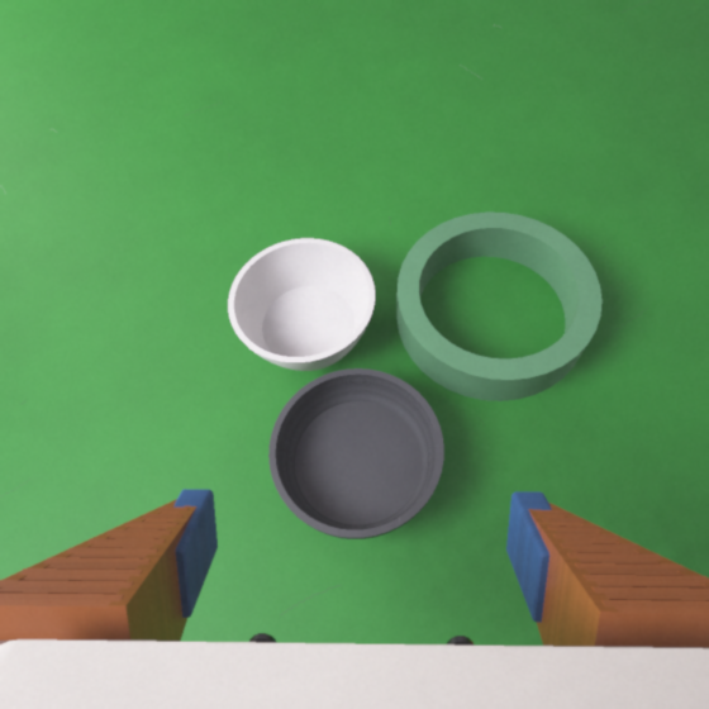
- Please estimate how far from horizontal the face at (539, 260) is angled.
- approx. 90 degrees
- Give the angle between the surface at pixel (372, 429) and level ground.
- approx. 0 degrees
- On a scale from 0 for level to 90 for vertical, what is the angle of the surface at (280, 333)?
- approx. 0 degrees
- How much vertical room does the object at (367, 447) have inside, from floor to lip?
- approx. 18 mm
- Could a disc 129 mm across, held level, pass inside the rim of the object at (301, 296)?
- no
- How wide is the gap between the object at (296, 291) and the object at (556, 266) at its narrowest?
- approx. 12 mm
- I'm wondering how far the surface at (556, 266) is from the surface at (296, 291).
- approx. 135 mm
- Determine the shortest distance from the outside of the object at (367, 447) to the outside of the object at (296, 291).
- approx. 6 mm
